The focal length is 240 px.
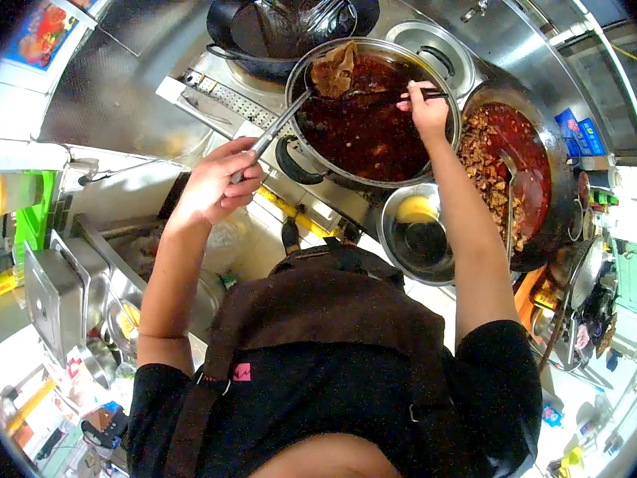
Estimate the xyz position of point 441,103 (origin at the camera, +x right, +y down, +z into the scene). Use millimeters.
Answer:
(210, -237, 337)

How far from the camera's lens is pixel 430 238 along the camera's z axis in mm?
592

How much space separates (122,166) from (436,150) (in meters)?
1.00

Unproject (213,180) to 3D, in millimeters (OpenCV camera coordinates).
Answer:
(-118, -65, 249)

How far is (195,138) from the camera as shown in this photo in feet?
3.68

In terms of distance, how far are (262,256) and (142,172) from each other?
2.365 feet

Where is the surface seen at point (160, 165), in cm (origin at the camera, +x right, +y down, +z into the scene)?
(-74.9, -34.9, 94.0)

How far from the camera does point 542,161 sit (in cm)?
47.6

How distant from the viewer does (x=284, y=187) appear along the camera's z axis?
132.7 centimetres

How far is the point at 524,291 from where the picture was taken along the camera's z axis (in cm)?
59.9

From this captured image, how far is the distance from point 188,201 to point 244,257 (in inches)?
35.45

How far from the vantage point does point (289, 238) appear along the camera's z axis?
1327 millimetres

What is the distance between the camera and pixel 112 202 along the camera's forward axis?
771 millimetres

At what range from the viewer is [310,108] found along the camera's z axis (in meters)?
0.47

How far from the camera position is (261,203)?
4.381ft
